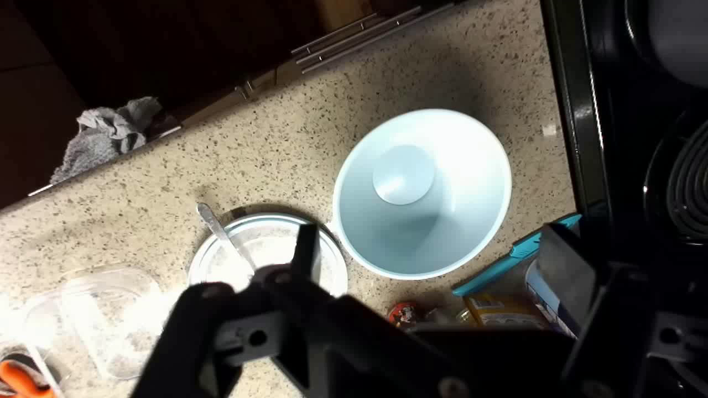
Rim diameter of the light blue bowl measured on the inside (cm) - 16.7 centimetres
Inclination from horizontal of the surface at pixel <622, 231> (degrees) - 11°
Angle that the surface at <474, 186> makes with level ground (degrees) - 73°
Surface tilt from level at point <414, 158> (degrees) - 1°
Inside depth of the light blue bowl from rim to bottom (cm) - 7.7 centimetres
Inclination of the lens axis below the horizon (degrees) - 65°
